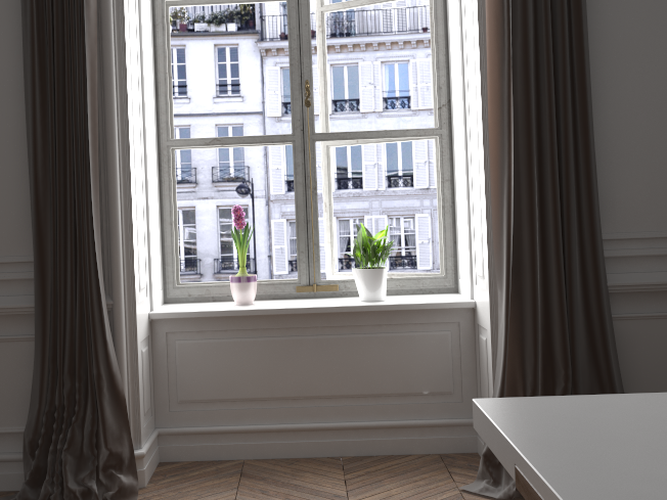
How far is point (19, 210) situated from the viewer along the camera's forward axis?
12.3 feet

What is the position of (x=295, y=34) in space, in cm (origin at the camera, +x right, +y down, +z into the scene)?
(-19, -106, 440)

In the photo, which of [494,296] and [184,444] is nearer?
[494,296]

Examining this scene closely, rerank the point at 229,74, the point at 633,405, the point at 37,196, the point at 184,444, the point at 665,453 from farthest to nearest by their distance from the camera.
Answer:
the point at 229,74
the point at 184,444
the point at 37,196
the point at 633,405
the point at 665,453

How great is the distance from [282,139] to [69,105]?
3.79 ft

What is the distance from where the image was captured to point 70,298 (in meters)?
3.66

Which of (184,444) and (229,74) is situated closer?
(184,444)

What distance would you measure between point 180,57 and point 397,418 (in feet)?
13.3

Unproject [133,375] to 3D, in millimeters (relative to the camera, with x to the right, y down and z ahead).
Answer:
(-841, 529, 3784)

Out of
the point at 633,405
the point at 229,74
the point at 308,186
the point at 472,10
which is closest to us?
the point at 633,405

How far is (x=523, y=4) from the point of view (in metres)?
3.63

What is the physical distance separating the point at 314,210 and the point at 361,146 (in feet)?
9.69

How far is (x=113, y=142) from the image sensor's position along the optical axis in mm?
3694

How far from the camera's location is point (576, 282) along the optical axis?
12.1ft

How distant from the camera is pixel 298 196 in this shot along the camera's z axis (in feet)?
14.6

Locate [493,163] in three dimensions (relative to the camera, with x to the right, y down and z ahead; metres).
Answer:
(0.65, -0.35, 3.70)

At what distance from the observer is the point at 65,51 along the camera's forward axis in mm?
3622

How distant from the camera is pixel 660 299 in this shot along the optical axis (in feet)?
12.7

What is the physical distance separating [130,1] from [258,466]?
2.13 meters

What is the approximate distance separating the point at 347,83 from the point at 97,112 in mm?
3917

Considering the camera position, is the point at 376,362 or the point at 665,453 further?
the point at 376,362

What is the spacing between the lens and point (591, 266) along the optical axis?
12.2ft

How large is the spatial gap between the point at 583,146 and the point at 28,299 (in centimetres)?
237
